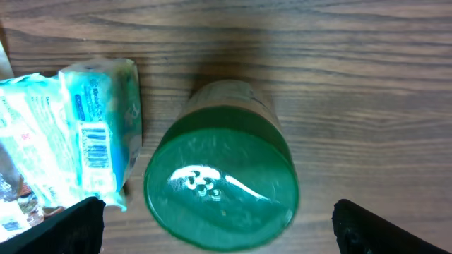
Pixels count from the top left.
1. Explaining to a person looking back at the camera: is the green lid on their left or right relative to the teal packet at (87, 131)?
Left
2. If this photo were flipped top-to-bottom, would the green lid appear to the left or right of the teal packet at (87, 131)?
Right
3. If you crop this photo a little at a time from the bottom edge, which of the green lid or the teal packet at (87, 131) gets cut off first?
The green lid
